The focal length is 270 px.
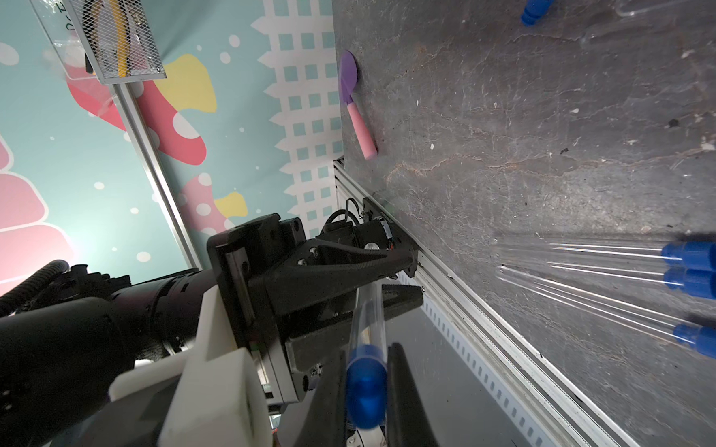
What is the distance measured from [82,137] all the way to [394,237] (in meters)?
0.63

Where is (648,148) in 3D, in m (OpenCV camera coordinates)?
(0.184, -0.044, 0.167)

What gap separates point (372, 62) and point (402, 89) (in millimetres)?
96

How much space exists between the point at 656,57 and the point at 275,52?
2.088 feet

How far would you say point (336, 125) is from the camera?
73.6 cm

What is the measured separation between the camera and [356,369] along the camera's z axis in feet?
0.28

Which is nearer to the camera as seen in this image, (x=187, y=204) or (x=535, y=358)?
(x=535, y=358)

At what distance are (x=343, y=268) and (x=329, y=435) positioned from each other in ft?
0.29

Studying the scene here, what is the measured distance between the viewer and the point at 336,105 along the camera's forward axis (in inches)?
28.00

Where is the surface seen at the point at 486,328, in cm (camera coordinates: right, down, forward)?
(16.8, 12.8, 35.6)

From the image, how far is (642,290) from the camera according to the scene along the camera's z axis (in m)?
0.19

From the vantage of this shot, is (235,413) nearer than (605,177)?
Yes

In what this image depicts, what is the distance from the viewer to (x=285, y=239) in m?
0.19

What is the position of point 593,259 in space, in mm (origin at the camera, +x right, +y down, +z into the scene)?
(188, 27, 213)

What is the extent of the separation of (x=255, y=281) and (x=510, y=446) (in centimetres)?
42.3

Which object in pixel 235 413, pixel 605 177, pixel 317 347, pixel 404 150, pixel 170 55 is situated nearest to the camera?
pixel 235 413

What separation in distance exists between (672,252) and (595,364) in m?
0.12

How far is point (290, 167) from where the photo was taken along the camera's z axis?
732 mm

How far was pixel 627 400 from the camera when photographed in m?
0.22

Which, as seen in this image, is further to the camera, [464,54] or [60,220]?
[60,220]

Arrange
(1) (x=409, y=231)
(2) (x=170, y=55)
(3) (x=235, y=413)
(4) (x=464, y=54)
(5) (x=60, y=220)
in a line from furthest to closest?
1. (5) (x=60, y=220)
2. (2) (x=170, y=55)
3. (1) (x=409, y=231)
4. (4) (x=464, y=54)
5. (3) (x=235, y=413)

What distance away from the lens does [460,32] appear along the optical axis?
0.898 ft

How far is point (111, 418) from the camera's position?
81mm
